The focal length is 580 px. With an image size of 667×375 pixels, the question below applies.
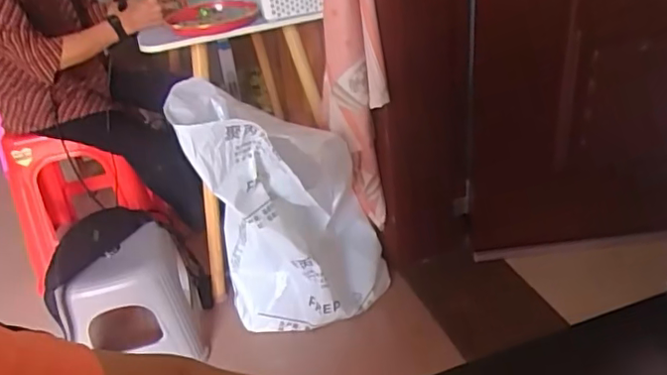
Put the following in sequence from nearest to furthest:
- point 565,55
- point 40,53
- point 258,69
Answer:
point 40,53, point 565,55, point 258,69

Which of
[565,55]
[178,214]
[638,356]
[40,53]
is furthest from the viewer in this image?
[178,214]

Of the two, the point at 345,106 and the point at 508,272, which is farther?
the point at 508,272

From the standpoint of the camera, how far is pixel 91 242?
4.219ft

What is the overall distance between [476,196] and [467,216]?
0.064m

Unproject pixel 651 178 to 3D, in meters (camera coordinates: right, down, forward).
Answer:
(0.822, -0.024, 1.497)

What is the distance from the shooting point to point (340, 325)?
150.8 centimetres

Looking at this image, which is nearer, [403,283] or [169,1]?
[169,1]

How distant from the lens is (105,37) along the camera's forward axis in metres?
1.332

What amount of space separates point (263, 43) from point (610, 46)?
1259 millimetres

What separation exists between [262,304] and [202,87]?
1.891 ft

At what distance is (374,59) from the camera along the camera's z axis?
1285 millimetres

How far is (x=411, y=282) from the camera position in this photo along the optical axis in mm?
1685

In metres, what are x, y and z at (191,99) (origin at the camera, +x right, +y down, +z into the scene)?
(-0.303, -0.187, 1.235)

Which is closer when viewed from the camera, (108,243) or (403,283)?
(108,243)

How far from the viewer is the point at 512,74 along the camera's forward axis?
148.5 cm

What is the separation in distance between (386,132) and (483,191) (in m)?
0.356

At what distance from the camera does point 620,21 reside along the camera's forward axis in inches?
52.76

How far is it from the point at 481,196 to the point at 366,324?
475 millimetres

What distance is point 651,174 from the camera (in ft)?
4.891

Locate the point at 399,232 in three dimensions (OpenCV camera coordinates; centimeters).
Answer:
(18.4, 12.6, 161.6)

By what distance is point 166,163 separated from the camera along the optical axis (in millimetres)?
1491

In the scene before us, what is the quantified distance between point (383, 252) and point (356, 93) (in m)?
0.511
